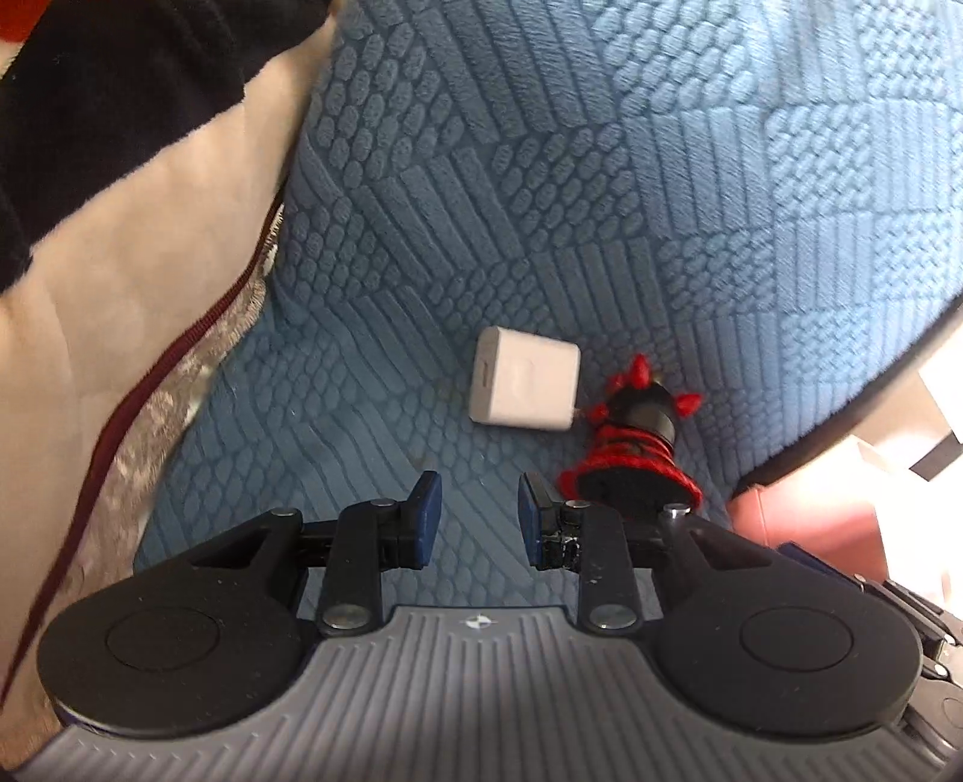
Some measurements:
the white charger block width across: 0.06 meters
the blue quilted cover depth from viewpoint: 0.16 meters
